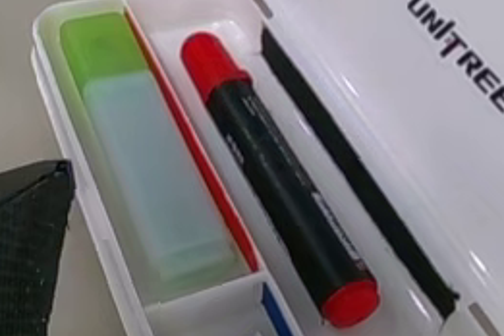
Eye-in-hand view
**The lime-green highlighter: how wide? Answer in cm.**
2.6 cm.

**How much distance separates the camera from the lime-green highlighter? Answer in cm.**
23.9 cm.

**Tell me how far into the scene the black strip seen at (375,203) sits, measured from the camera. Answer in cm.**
25.7 cm.

